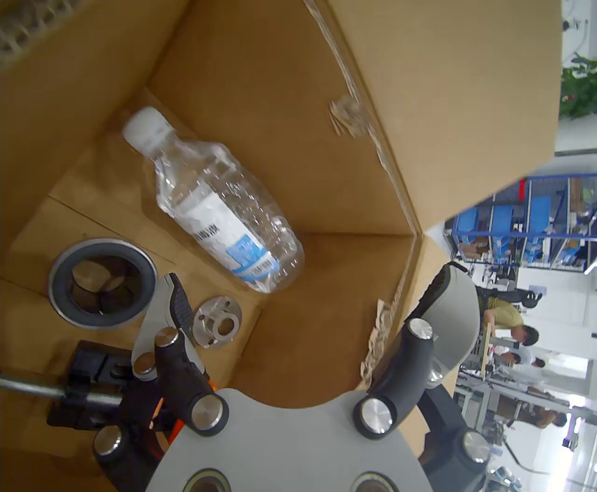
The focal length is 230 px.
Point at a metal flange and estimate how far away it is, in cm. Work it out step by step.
Position in the image: (217, 322)
Edge pixels: (217, 296), (217, 348)
Span in the image = 348 - 296 = 52 px
Actual span ~ 5.2 cm
Distance from the camera = focal length * actual span / span in the image = 230 * 5.2 / 52 = 23.0 cm
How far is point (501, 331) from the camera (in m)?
2.454
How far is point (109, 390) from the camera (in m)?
0.167
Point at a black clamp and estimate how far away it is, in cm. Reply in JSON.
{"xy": [86, 379], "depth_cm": 16.3}
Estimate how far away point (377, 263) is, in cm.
21.1
